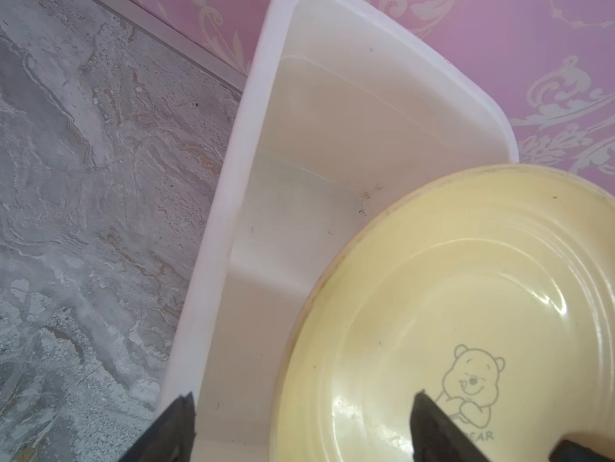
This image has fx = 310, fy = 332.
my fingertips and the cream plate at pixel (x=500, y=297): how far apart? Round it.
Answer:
approx. 11 centimetres
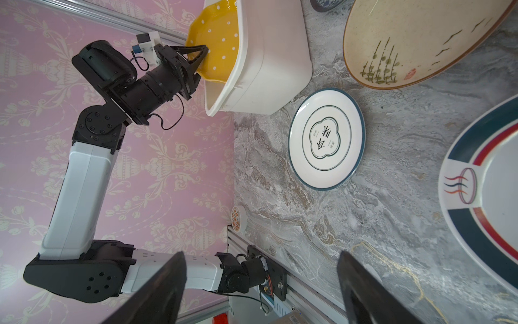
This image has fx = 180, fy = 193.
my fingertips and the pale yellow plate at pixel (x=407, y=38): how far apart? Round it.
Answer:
approx. 32 centimetres
